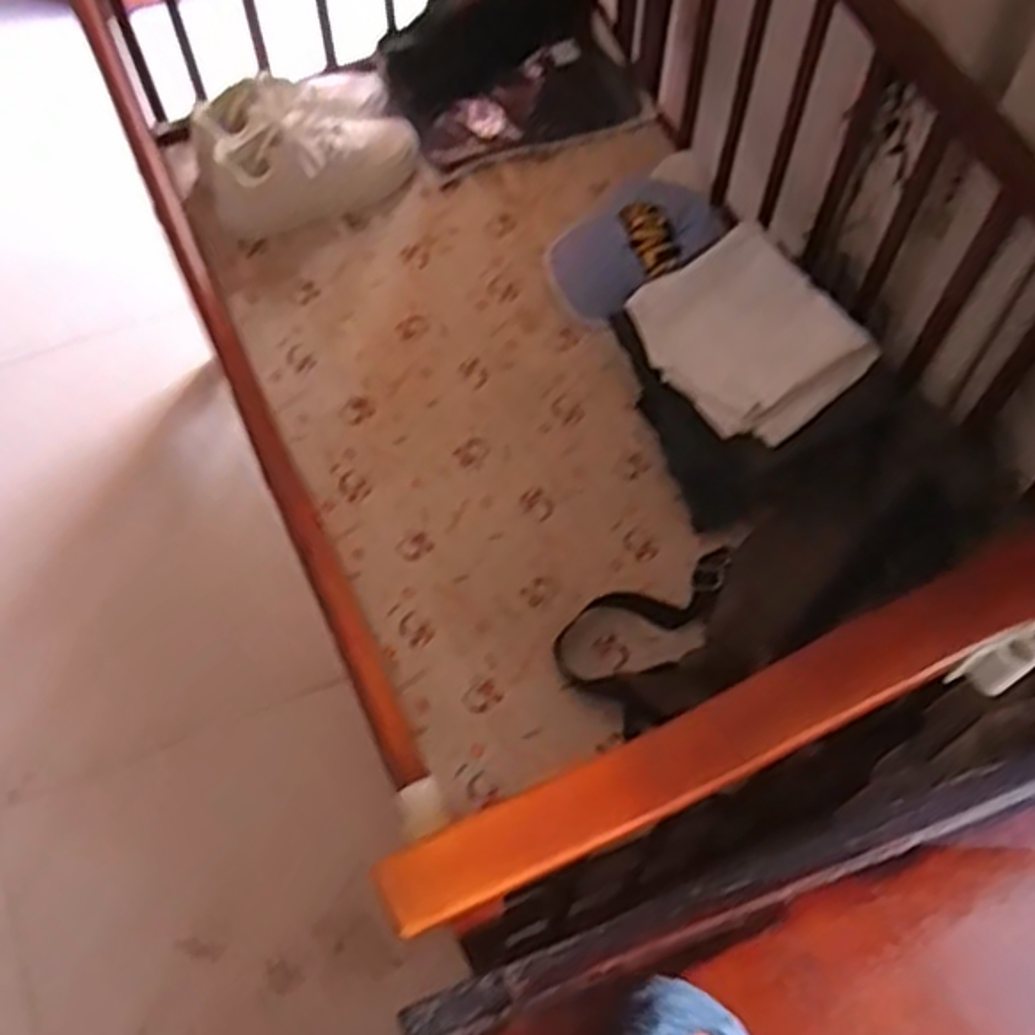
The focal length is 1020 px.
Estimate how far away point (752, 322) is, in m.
1.116
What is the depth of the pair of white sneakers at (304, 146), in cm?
133.7
